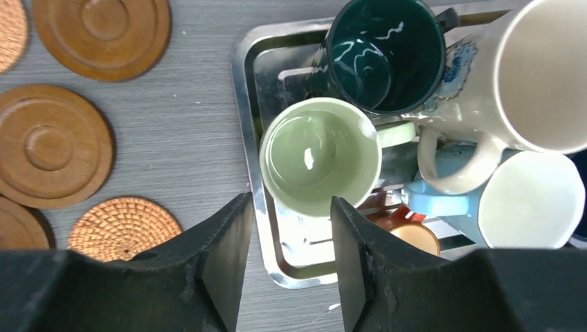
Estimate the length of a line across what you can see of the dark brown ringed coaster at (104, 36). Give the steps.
Real size ≈ 10.4 cm
Edge pixels: (41, 40), (168, 40)
Size in the image = 168 - 41 = 127 px
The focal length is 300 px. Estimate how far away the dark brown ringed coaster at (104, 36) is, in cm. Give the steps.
Depth = focal length · real size / size in the image = 300 · 10.4 / 127 = 24.6 cm
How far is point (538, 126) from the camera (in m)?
0.210
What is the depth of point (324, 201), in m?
0.246
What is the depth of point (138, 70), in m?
0.265
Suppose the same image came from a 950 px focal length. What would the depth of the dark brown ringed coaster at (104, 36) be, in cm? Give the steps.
Depth = focal length · real size / size in the image = 950 · 10.4 / 127 = 77.8 cm
